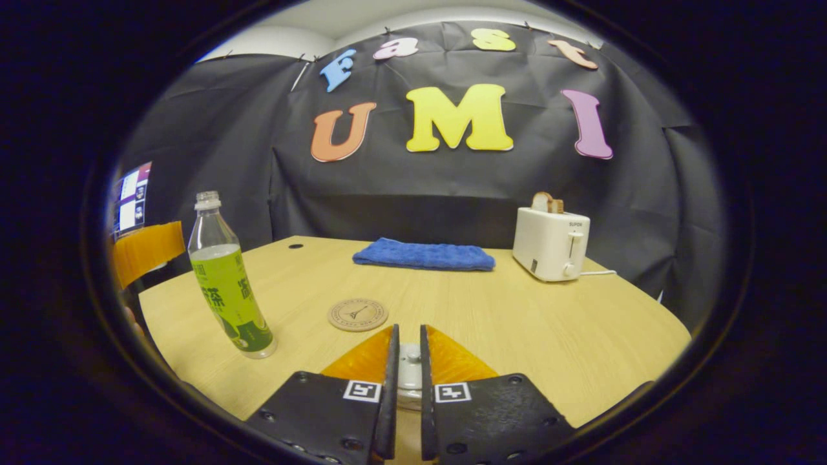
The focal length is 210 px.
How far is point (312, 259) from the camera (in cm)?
52.8
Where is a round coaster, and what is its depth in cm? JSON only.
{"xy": [357, 314], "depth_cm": 28.5}
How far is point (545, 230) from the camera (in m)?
0.38
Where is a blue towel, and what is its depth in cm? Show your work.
Position in the image: (389, 252)
Endpoints: (362, 250), (494, 260)
Span in the image = sqrt((494 - 362)^2 + (260 - 250)^2) = 132 px
Real span: about 35.3 cm
Depth = focal length * real span / span in the image = 210 * 35.3 / 132 = 56.2 cm
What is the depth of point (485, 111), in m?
0.53
